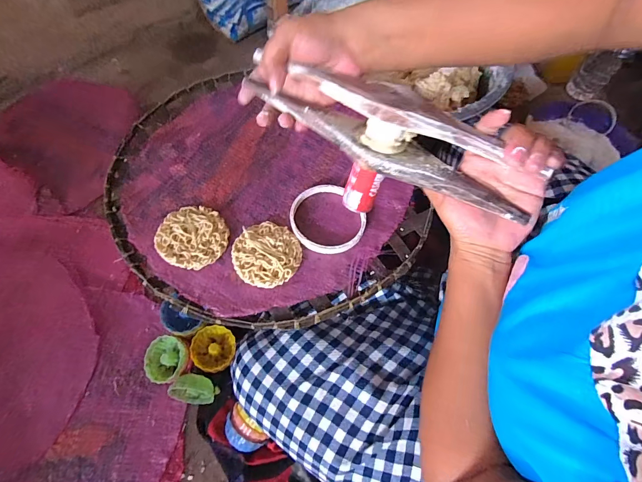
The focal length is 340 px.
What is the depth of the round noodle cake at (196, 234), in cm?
37.0
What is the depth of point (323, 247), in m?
0.381
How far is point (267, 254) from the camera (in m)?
0.360
